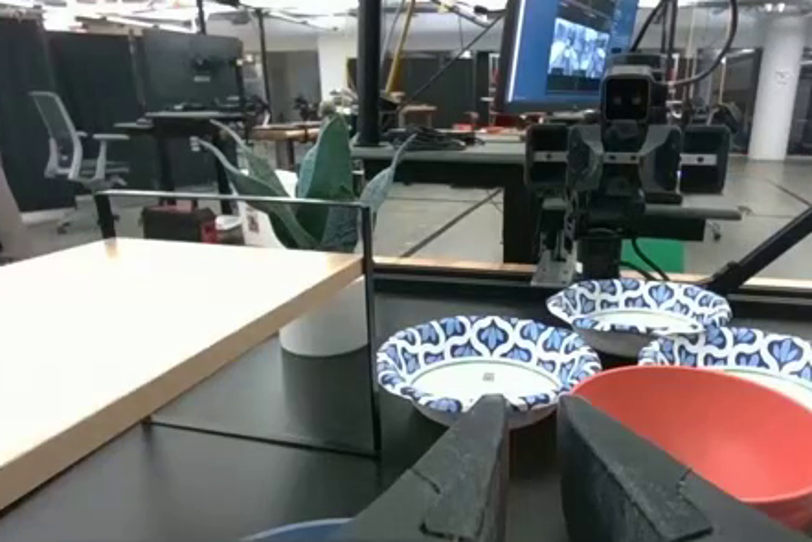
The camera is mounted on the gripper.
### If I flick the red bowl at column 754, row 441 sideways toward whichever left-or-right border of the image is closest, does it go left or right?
Right

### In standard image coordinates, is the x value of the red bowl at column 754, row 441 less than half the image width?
No

